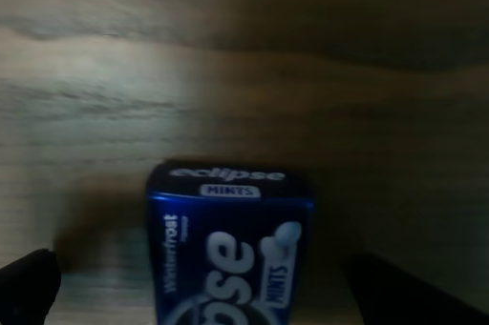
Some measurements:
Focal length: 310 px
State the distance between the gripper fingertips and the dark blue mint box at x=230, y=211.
3.3 cm, roughly.
